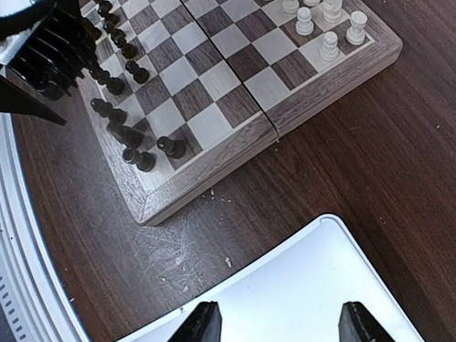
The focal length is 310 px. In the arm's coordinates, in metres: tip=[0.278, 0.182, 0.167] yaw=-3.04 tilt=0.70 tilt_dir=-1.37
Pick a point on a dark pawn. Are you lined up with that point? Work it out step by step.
Dark pawn: pixel (145, 160)
Spot straight below the gripper: (295, 272)
Gap right in the picture ~ -0.120 m
Gap up in the picture ~ 0.091 m
Picture right, in the arm's axes = (cos(yaw), sin(yaw)) = (cos(-3.04), sin(-3.04)) = (-0.995, -0.101)
Picture up, in the arm's axes = (-sin(yaw), cos(yaw)) = (0.101, -0.995)
Move = gap right * picture right + gap up * picture up = -0.120 * (-0.995, -0.101) + 0.091 * (0.101, -0.995) = (0.129, -0.078) m
Goal = tip + move = (0.278, 0.182) + (0.129, -0.078) = (0.407, 0.104) m
Distance to move = sqrt(0.129**2 + (-0.078)**2) = 0.151 m
Lined up (within 0.02 m)? 0.151 >= 0.02, so no
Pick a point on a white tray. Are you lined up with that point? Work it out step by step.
White tray: pixel (281, 304)
Spot straight below the gripper: (295, 272)
Gap right in the picture ~ -0.012 m
Gap up in the picture ~ -0.027 m
Picture right, in the arm's axes = (cos(yaw), sin(yaw)) = (cos(-3.04), sin(-3.04)) = (-0.995, -0.101)
Picture up, in the arm's axes = (-sin(yaw), cos(yaw)) = (0.101, -0.995)
Move = gap right * picture right + gap up * picture up = -0.012 * (-0.995, -0.101) + (-0.027) * (0.101, -0.995) = (0.009, 0.028) m
Goal = tip + move = (0.278, 0.182) + (0.009, 0.028) = (0.287, 0.210) m
Distance to move = sqrt(0.009**2 + 0.028**2) = 0.029 m
Lined up (within 0.02 m)? 0.029 >= 0.02, so no
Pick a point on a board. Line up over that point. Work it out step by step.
Board: pixel (237, 81)
Spot straight below the gripper: (295, 272)
Gap right in the picture ~ -0.044 m
Gap up in the picture ~ 0.158 m
Picture right, in the arm's axes = (cos(yaw), sin(yaw)) = (cos(-3.04), sin(-3.04)) = (-0.995, -0.101)
Picture up, in the arm's axes = (-sin(yaw), cos(yaw)) = (0.101, -0.995)
Move = gap right * picture right + gap up * picture up = -0.044 * (-0.995, -0.101) + 0.158 * (0.101, -0.995) = (0.060, -0.153) m
Goal = tip + move = (0.278, 0.182) + (0.060, -0.153) = (0.338, 0.029) m
Distance to move = sqrt(0.060**2 + (-0.153)**2) = 0.164 m
Already lined up (within 0.02 m)? 0.164 >= 0.02, so no
